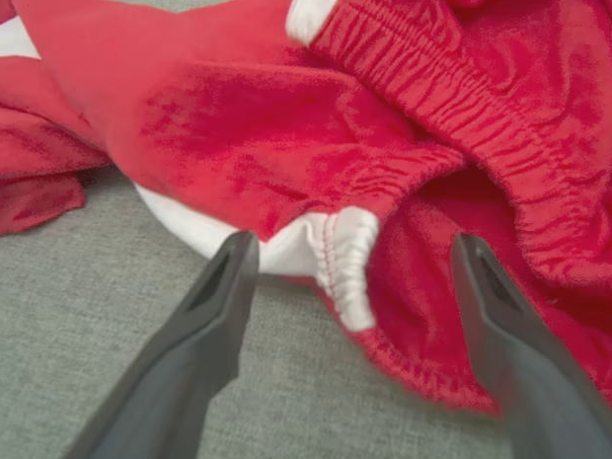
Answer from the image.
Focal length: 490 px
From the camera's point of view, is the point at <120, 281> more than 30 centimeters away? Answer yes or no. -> no
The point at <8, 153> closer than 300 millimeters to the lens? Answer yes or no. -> yes
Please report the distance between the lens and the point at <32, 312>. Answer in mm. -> 156 millimeters
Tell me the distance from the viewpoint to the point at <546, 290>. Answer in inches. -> 4.2 inches
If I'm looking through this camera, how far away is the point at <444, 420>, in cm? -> 10.7 centimeters
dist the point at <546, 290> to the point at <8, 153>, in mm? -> 167 millimeters
